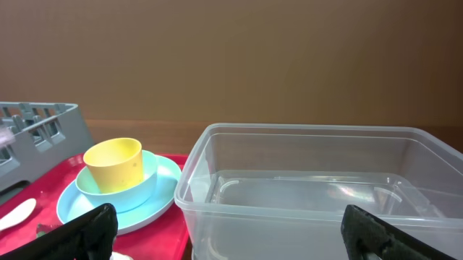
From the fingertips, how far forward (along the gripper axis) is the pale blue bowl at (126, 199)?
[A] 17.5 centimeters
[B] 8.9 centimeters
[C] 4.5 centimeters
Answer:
[A] 17.5 centimeters
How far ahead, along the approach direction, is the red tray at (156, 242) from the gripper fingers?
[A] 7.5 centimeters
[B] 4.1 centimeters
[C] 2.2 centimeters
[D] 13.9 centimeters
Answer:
[D] 13.9 centimeters
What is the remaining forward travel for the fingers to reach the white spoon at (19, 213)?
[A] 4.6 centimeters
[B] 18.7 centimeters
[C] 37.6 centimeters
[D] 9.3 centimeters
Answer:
[B] 18.7 centimeters
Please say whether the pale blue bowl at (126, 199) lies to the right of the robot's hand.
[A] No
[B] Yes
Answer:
[A] No
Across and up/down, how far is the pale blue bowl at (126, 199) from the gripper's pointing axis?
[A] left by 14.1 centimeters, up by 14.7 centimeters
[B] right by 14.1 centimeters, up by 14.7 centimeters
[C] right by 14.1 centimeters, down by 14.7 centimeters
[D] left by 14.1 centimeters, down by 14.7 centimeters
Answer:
[D] left by 14.1 centimeters, down by 14.7 centimeters
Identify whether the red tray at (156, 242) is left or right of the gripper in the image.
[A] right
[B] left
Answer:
[B] left
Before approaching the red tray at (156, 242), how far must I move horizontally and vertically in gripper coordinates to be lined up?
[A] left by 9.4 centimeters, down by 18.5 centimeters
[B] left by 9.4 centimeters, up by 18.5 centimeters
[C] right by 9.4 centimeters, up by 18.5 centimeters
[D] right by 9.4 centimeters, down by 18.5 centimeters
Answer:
[A] left by 9.4 centimeters, down by 18.5 centimeters
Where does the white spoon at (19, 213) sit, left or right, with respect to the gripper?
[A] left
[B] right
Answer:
[A] left
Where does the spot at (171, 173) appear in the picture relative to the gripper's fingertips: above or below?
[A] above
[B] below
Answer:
[A] above
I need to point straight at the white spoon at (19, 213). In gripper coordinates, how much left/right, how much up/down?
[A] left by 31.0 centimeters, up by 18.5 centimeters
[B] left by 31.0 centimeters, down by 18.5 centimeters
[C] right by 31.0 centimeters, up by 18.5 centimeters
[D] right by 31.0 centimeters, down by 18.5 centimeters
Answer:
[B] left by 31.0 centimeters, down by 18.5 centimeters
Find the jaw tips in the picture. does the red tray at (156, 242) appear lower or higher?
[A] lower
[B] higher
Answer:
[A] lower
